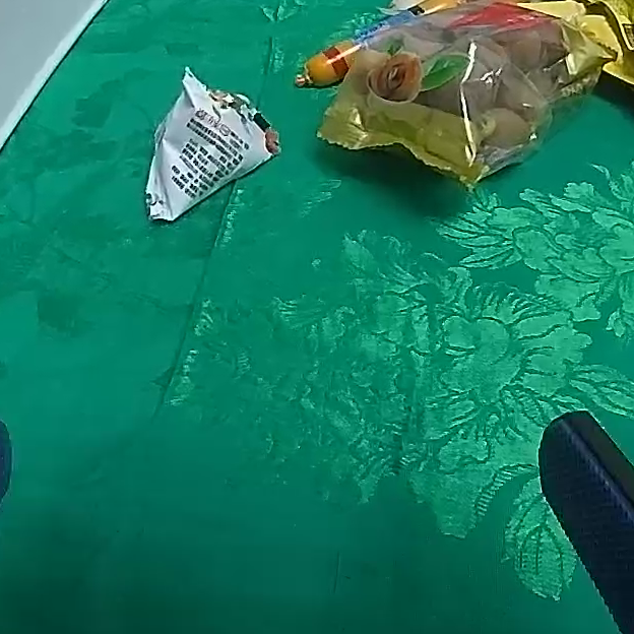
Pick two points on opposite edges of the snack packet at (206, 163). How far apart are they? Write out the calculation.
Actual size ≈ 5.2 cm
Endpoints: (182, 214), (239, 95)
Size in the image = √((239 - 182)² + (214 - 95)²) = 132 px
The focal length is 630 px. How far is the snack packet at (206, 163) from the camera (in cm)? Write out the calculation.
Distance from the camera = focal length · actual size / size in the image = 630 · 5.2 / 132 = 24.8 cm
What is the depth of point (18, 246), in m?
0.243
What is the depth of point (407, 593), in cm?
13.8
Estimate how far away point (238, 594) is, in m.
0.142
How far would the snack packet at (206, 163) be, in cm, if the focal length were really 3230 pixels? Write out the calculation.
Distance from the camera = focal length · actual size / size in the image = 3230 · 5.2 / 132 = 127.2 cm
